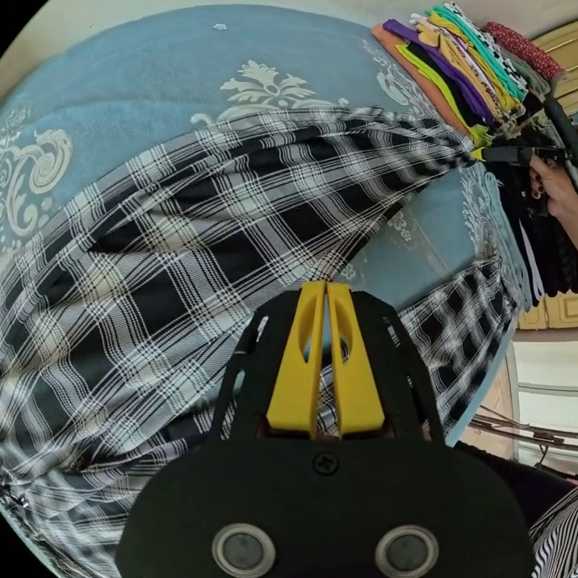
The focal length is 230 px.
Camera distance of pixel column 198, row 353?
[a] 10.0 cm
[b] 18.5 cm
b

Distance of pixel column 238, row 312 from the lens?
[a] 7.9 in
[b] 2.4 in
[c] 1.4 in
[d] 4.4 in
a

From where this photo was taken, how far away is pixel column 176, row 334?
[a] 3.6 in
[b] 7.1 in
b

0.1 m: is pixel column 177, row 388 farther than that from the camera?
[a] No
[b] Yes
b

